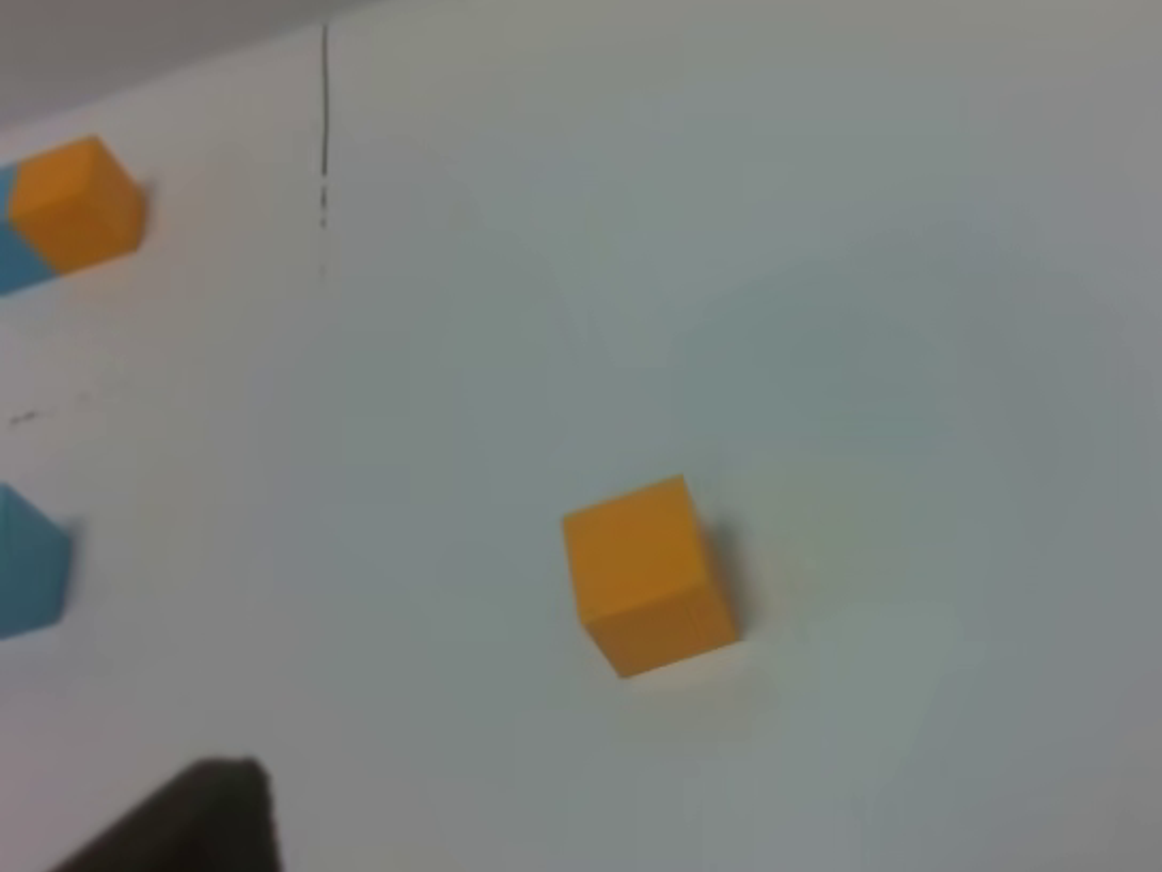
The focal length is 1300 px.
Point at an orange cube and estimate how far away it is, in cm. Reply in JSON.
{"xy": [646, 573], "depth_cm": 38.0}
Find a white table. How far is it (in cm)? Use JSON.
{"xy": [962, 385], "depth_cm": 45.3}
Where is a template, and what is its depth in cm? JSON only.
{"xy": [80, 201], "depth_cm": 57.5}
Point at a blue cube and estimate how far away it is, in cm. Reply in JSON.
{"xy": [26, 567], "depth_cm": 46.7}
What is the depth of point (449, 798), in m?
0.399
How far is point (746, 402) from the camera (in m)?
0.471
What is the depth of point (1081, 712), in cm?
37.1
